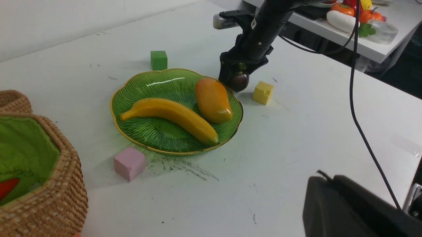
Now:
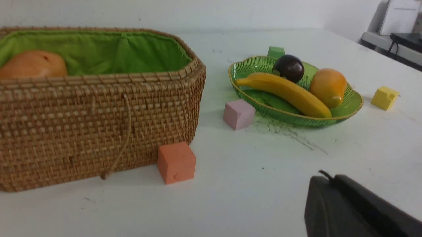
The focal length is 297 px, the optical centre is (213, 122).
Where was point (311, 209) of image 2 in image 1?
on the gripper
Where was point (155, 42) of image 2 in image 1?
[13, 124]
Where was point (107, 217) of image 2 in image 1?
out of view
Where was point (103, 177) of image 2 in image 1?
out of view
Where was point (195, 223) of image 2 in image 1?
out of view
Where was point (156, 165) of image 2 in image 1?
out of view
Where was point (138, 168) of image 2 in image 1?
out of view
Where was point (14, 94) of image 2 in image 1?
out of view
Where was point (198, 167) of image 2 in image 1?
out of view
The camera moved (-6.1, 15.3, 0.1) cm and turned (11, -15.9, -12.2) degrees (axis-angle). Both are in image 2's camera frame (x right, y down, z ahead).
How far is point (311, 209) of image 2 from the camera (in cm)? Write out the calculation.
Same point in image 1: it moves with the camera, so can't triangulate
Estimated depth: about 11.0 cm
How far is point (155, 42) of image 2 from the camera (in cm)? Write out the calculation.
Same point in image 1: (13, 124)
Lens distortion: small
Corrected for the turn = (13, 124) rotated by (-11, 15.9, 12.2) degrees = (113, 148)
Parallax in y = 148 - 42 = 106 px
Pixels from centre = 148 - 122 = 26 px
Depth = (focal length * move down - pixels from centre * move ahead) / parallax = (297 * 15.3 - 26 * 0.1) / 106 = (4544.1 - 2.6) / 106 = 4541.5 / 106 = 42.8 cm
